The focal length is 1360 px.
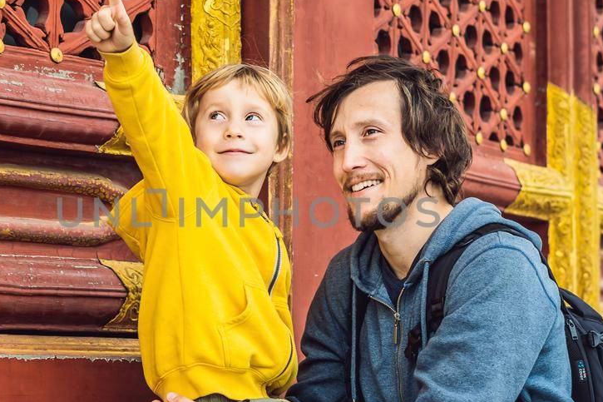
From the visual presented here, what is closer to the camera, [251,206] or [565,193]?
[251,206]

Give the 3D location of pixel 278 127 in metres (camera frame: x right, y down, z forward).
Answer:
(-0.05, -0.16, 2.89)

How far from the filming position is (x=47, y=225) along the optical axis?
10.2 feet

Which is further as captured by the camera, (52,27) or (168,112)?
(52,27)

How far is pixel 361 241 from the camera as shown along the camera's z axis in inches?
110

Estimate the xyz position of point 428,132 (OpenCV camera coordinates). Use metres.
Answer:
(0.25, -0.14, 2.70)

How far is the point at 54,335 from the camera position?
121 inches

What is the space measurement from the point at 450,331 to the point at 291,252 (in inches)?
41.8

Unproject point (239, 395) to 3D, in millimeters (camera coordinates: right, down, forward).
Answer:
(-120, 379, 2640)

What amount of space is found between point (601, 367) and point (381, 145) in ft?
1.97

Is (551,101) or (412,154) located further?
(551,101)

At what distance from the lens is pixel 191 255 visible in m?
2.64

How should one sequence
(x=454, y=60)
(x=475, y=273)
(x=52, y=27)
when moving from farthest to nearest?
1. (x=454, y=60)
2. (x=52, y=27)
3. (x=475, y=273)

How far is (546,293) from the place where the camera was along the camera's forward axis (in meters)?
2.51

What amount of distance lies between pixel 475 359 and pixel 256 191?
688 mm

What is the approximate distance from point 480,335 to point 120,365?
3.37ft

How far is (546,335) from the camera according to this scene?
2482mm

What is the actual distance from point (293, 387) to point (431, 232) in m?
0.45

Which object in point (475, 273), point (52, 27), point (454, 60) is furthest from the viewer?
point (454, 60)

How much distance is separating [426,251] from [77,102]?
0.98 meters

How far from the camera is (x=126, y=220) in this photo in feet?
9.36

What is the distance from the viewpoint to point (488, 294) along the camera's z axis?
243cm

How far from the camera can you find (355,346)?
2742 mm
